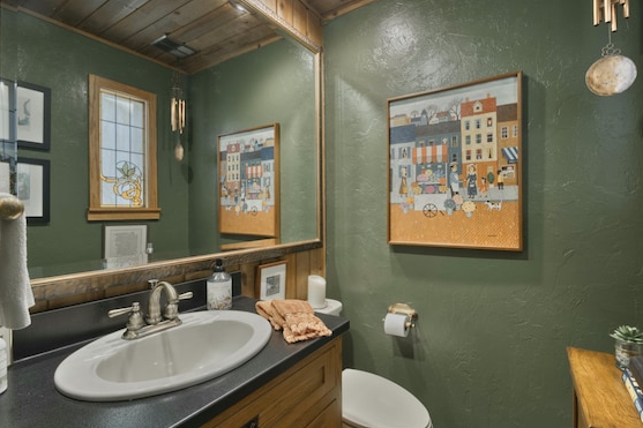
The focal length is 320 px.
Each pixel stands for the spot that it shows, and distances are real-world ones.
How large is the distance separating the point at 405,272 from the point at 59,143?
1.50 m

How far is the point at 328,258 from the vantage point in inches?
77.0

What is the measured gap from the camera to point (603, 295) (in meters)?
1.22

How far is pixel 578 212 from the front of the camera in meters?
1.26

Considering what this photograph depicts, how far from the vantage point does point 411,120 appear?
1620 mm

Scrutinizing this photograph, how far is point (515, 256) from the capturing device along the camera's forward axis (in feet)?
4.53

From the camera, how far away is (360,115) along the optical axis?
1809 millimetres

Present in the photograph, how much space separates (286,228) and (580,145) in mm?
1391

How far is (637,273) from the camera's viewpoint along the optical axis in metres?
1.16

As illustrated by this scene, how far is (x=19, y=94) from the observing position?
34.9 inches

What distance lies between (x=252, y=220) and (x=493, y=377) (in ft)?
4.45

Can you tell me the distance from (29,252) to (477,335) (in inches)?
67.1

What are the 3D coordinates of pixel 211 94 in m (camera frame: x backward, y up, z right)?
(-1.39, 0.51, -0.47)

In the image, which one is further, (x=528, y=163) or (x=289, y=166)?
(x=289, y=166)

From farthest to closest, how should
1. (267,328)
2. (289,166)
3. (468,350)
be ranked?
(289,166) > (468,350) > (267,328)

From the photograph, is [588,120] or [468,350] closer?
[588,120]

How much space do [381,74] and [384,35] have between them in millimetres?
207

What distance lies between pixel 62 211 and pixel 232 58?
0.97 metres

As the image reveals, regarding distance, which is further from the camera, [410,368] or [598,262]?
[410,368]

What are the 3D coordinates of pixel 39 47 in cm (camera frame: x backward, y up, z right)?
(-93, 47, -79)

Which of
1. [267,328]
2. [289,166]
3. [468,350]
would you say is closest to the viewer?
[267,328]

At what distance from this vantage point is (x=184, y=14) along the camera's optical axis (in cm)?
129

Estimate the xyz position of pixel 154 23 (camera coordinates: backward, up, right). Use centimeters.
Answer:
(-119, 69, -60)
